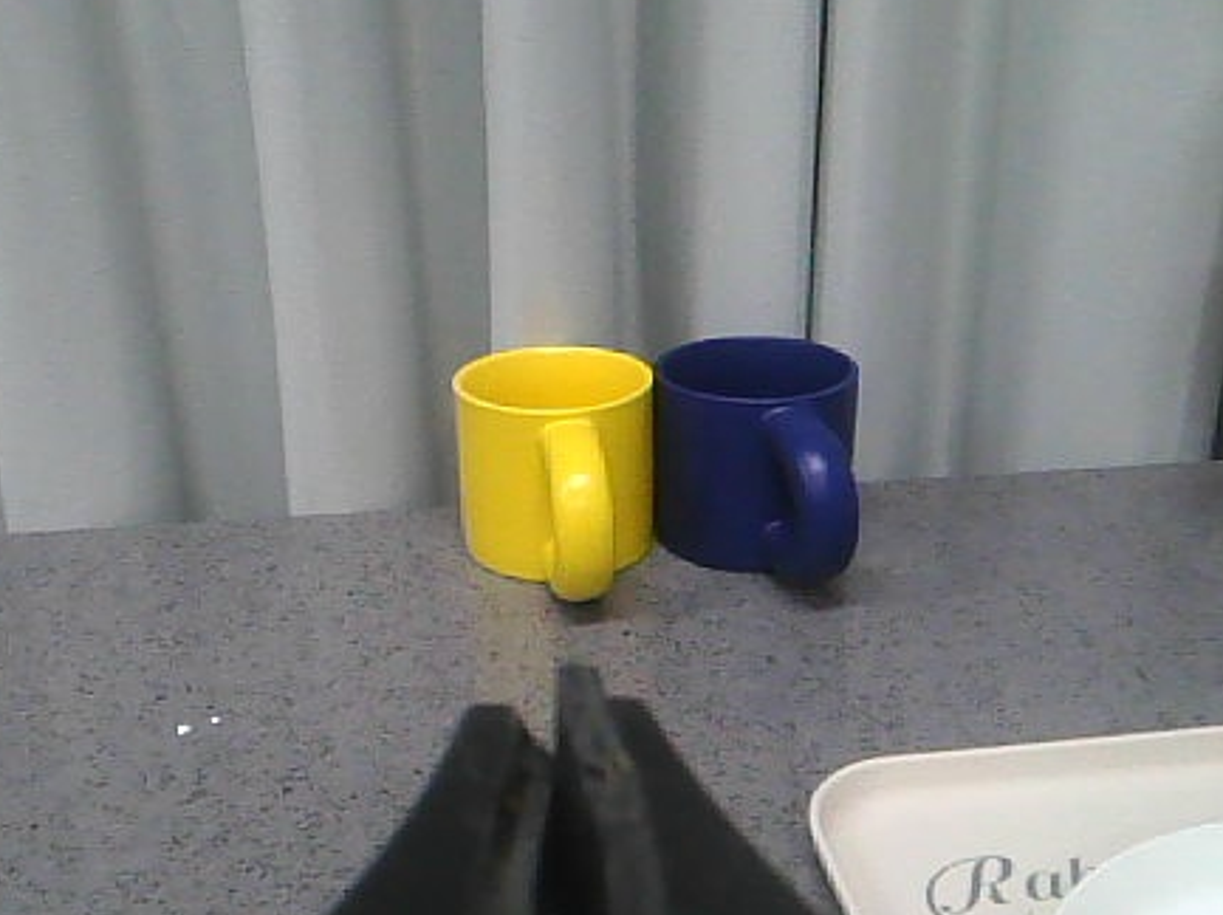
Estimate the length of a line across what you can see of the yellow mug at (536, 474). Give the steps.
Real size ~ 8.3 cm
Endpoints: (461, 474), (651, 474)
Apparent size = 651 - 461 = 190 px
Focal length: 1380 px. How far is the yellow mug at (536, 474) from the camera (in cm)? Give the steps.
Depth = focal length * real size / apparent size = 1380 * 8.3 / 190 = 60.3 cm
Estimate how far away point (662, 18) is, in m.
0.615
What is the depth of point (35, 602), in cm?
60.4
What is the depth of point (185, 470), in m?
0.694
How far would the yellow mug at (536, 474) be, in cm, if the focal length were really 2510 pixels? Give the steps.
Depth = focal length * real size / apparent size = 2510 * 8.3 / 190 = 109.6 cm
